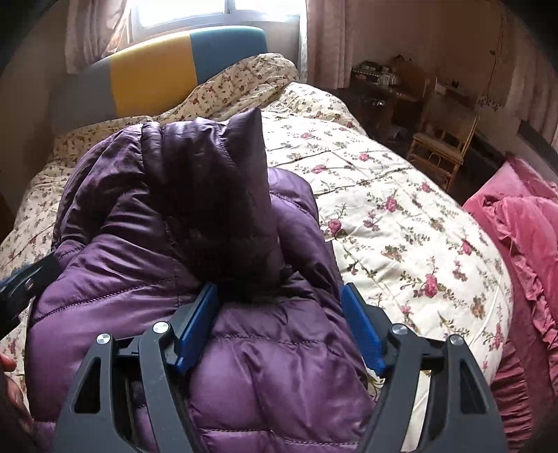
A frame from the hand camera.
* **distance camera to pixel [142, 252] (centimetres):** 10
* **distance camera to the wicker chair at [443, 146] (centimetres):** 93
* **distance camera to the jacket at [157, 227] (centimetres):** 11
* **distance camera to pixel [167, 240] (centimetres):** 11
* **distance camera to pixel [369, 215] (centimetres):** 24
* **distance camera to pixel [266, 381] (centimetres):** 7
